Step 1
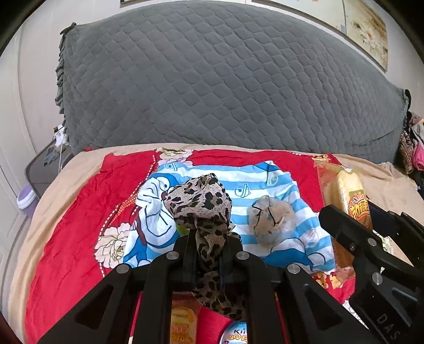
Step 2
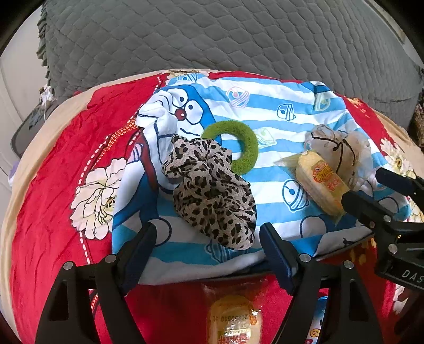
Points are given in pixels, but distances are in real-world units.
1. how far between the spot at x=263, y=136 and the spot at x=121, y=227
Just about 19.5 centimetres.
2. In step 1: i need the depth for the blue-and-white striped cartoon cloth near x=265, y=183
Approximately 35.4 centimetres.
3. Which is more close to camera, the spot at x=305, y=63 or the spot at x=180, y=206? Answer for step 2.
The spot at x=180, y=206, by the look of it.
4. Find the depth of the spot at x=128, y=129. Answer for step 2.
Roughly 20.1 centimetres from the viewpoint.
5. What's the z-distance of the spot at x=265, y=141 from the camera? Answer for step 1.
Somewhere near 57.4 centimetres.
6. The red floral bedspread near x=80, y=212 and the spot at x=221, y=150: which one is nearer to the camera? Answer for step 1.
The red floral bedspread near x=80, y=212, it seems.
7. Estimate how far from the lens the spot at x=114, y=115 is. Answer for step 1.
It's about 48.5 centimetres away.
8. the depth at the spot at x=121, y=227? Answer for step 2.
Maybe 10.4 centimetres.
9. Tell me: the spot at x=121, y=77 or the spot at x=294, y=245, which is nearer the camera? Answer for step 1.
The spot at x=294, y=245 is closer.
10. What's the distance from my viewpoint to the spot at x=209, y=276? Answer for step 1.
About 8.4 centimetres from the camera.
